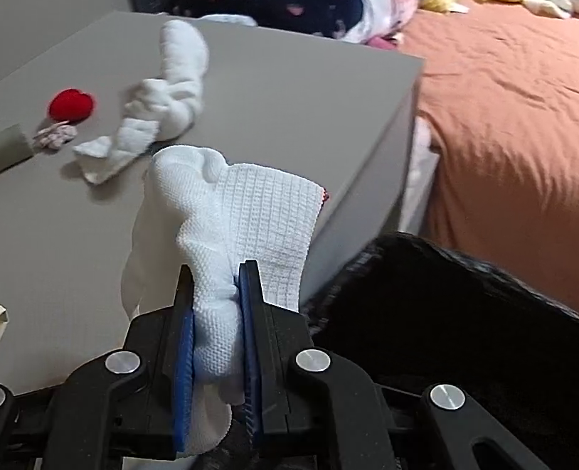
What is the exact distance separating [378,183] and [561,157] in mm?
566

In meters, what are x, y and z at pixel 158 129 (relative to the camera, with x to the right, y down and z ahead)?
(-0.103, -0.083, 0.328)

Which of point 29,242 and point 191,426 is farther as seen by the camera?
point 29,242

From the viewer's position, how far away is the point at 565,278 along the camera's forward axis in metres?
0.784

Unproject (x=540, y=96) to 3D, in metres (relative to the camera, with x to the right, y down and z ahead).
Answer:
(0.578, -0.281, 0.834)

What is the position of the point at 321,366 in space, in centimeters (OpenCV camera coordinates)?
(0.7, 2.5, 8.1)

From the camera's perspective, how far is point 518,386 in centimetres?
36.2

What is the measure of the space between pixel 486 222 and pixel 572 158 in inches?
8.76

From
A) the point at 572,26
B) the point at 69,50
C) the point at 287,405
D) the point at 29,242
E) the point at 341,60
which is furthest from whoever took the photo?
the point at 572,26

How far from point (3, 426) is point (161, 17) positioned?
1.997 feet

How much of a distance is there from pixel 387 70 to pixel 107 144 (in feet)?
0.895

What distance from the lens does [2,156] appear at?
0.330 metres

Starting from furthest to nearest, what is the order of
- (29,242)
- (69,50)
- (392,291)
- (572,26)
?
(572,26) → (69,50) → (392,291) → (29,242)

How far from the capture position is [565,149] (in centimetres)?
73.4

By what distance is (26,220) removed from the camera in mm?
300

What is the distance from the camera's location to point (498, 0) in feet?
3.808

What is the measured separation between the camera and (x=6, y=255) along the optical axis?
0.277 metres

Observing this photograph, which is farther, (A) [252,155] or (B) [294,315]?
(A) [252,155]

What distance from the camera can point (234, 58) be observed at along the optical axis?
43.8 cm

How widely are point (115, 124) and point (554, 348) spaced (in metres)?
0.439

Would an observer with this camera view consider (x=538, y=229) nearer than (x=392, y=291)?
No

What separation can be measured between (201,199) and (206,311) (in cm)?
3.6

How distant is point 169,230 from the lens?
123 mm
